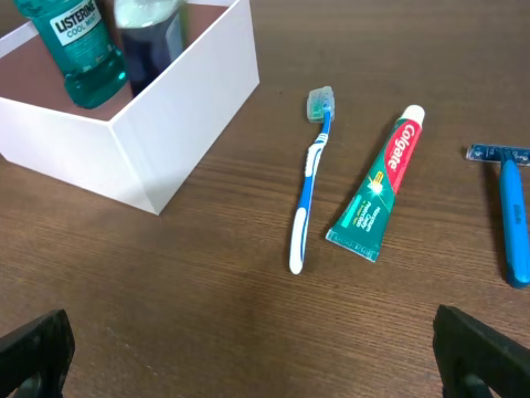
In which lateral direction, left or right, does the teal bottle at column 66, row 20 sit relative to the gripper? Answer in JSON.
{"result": "left"}
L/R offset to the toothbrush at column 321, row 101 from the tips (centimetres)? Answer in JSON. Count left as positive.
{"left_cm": -6.9}
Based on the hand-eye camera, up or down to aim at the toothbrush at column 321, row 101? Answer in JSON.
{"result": "up"}
